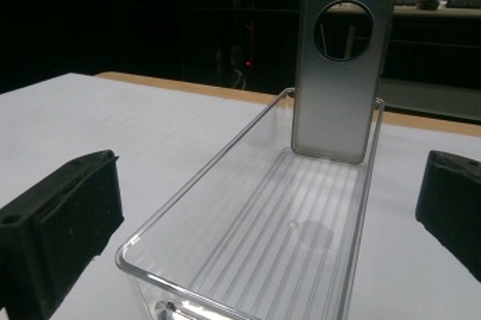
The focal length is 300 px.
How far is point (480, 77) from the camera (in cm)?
142.5
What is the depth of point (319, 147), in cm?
33.4
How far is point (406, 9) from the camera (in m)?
1.13
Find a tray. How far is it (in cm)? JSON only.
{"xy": [242, 253], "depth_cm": 22.6}
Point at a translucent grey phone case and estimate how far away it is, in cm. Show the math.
Location: (336, 81)
Endpoints: (296, 70), (378, 77)
Size in pixels = sqrt((378 - 296)^2 + (77 - 70)^2) = 82 px
Actual size ≈ 7.8 cm
Depth = focal length * actual size / size in pixels = 300 * 7.8 / 82 = 28.5 cm
